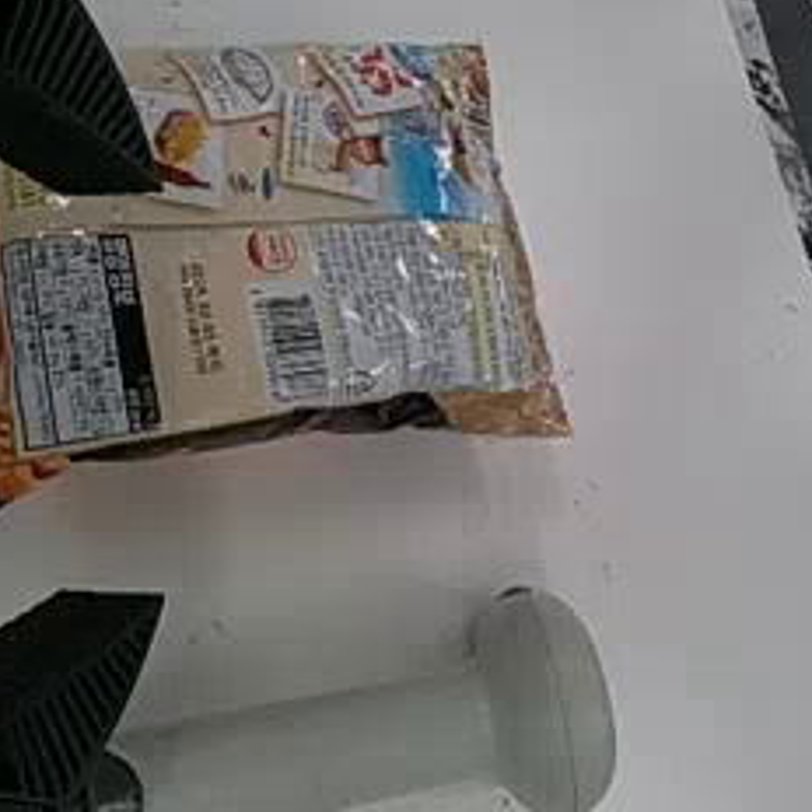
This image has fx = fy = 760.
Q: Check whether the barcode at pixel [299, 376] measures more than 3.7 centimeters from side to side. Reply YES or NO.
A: NO
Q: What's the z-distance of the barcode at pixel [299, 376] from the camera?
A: around 23.2 centimeters
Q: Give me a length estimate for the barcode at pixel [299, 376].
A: around 3.6 centimeters
